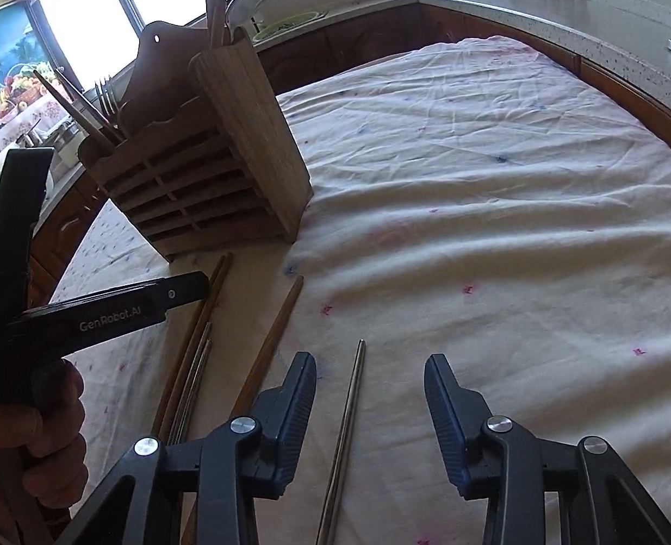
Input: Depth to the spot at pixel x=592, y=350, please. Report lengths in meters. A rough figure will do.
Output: 0.11 meters.
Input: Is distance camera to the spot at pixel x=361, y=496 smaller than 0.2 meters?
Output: Yes.
